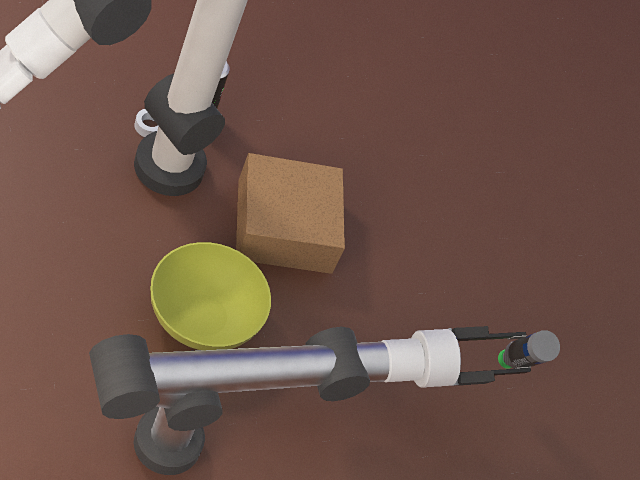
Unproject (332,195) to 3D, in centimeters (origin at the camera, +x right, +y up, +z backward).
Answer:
(2.1, 7.3, -206.3)

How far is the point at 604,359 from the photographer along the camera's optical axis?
212.1cm

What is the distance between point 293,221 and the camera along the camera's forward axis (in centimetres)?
201.1

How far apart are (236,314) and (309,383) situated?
247 millimetres

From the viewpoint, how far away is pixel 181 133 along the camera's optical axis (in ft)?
6.350

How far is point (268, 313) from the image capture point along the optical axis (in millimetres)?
1908

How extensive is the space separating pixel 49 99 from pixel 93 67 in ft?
0.362

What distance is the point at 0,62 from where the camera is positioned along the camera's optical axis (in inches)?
62.71

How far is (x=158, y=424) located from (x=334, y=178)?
1.823 ft

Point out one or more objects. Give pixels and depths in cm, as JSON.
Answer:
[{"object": "bowl", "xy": [210, 296], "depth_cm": 197.4}]

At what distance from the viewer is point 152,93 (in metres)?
1.962

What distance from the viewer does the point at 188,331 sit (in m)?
1.927

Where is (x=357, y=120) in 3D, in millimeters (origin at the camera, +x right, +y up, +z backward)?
(68, 217, -2279)

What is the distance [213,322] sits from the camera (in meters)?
1.949

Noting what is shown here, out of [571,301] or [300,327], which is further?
[571,301]

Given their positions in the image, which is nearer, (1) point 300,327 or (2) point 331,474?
(2) point 331,474

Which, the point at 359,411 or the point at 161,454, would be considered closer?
the point at 161,454

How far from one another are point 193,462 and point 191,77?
22.29 inches
